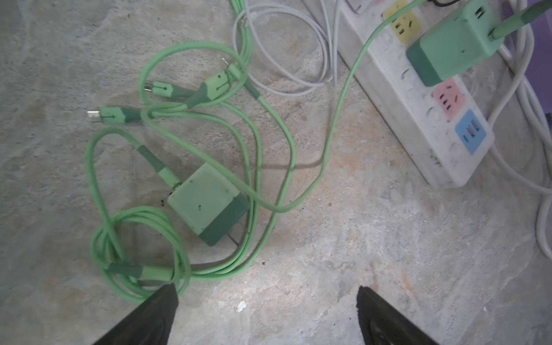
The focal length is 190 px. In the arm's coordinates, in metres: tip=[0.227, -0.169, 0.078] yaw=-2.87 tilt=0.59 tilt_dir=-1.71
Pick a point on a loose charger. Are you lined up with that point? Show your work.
Loose charger: pixel (206, 203)
Where the gripper would land: (242, 253)
Gap right in the picture ≈ -0.029 m
Gap up in the picture ≈ 0.041 m
Picture right, in the arm's axes = (cos(yaw), sin(yaw)) = (cos(-2.87), sin(-2.87)) = (-0.963, -0.268)
Picture up, in the arm's axes = (-sin(yaw), cos(yaw)) = (0.268, -0.963)
Move = gap right × picture right + gap up × picture up = -0.029 × (-0.963, -0.268) + 0.041 × (0.268, -0.963) = (0.039, -0.032) m
Goal = tip + move = (0.227, -0.169) + (0.039, -0.032) = (0.266, -0.201) m
Length of the move = √(0.039² + (-0.032)²) = 0.050 m
Lined up (within 0.02 m)? 0.050 ≥ 0.02, so no
